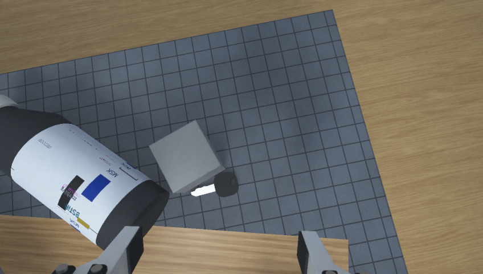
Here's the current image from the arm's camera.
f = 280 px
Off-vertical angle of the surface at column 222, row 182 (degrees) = 90°
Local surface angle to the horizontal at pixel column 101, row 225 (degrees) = 17°
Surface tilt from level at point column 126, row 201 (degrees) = 27°
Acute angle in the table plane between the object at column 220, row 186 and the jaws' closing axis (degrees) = 16°
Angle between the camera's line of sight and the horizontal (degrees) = 79°
